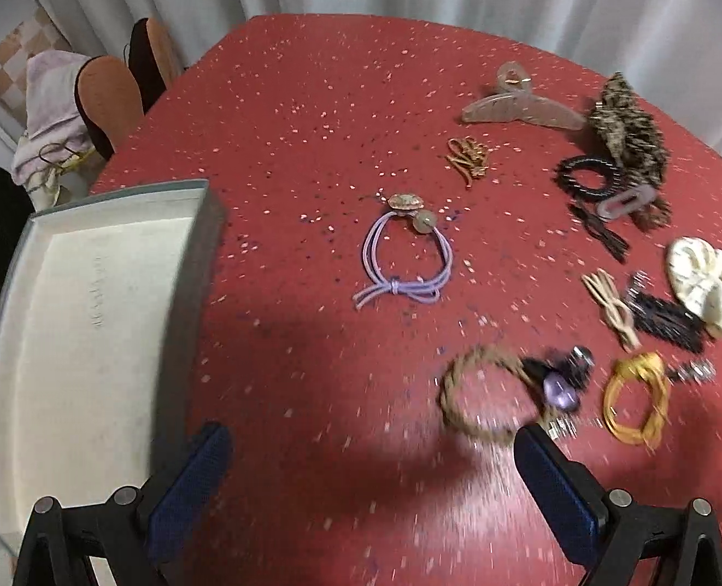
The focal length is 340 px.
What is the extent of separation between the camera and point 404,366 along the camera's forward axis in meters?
0.166

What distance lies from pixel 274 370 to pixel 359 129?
0.584 ft

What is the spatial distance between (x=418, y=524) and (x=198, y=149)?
11.80 inches

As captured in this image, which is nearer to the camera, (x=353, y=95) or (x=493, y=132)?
(x=493, y=132)

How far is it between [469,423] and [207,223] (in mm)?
181

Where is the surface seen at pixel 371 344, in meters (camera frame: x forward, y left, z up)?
(0.171, -0.005, -0.026)

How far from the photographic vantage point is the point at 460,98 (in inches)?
9.58

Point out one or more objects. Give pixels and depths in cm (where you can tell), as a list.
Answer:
- braided brown tie (480, 397)
- purple hair tie (404, 260)
- red speckled table (313, 118): 23.8 cm
- yellow tie (635, 405)
- empty grey tray (83, 331): 17.7 cm

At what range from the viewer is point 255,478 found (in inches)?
5.84

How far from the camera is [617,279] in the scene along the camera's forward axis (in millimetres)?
179

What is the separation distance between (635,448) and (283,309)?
0.749ft

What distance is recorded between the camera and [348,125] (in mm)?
232

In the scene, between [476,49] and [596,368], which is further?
[476,49]

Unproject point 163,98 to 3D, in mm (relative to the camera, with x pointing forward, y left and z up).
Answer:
(275, 213, 217)

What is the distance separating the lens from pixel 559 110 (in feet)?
0.684

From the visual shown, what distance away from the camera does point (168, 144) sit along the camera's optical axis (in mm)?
243

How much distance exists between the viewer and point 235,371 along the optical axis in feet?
0.556

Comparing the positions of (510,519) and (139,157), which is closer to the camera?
(510,519)
